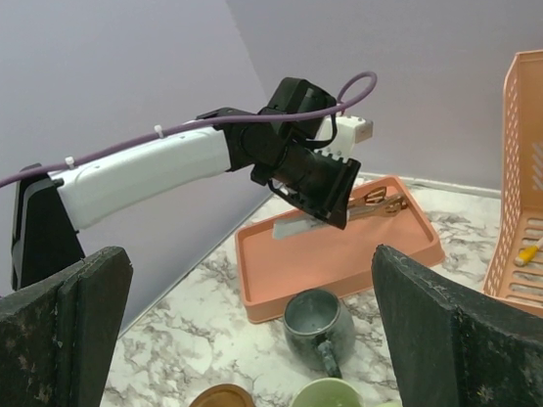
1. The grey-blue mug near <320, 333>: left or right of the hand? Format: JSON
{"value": "right"}
